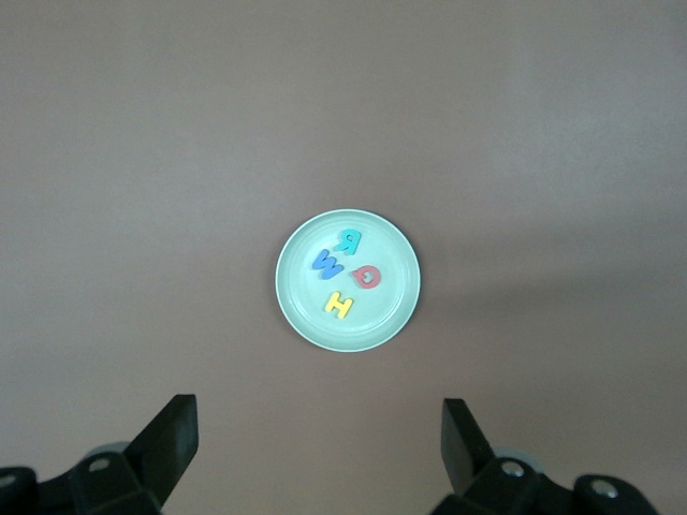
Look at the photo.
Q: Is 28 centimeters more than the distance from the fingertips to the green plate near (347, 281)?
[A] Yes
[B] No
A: B
